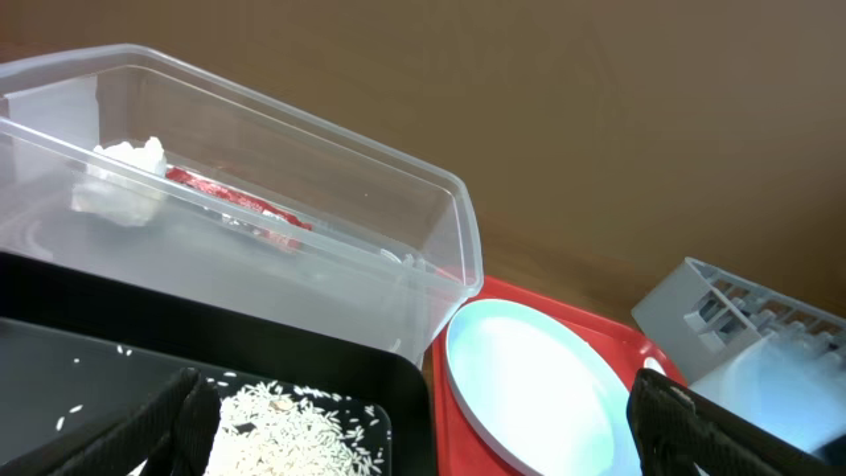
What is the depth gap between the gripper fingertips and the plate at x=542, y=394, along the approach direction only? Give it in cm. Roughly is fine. Approximately 20 cm.
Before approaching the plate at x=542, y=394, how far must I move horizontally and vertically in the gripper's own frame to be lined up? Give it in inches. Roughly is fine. Right by 4 in, down by 8 in.
